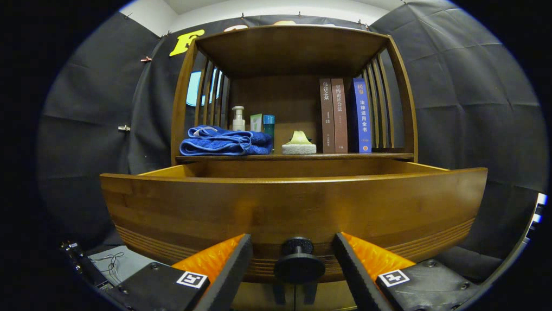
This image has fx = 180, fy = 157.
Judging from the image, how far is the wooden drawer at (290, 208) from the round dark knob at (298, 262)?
Roughly 4.8 centimetres

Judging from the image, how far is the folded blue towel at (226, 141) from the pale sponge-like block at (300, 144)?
Roughly 15.1 centimetres

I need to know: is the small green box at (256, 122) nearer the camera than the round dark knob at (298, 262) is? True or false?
False

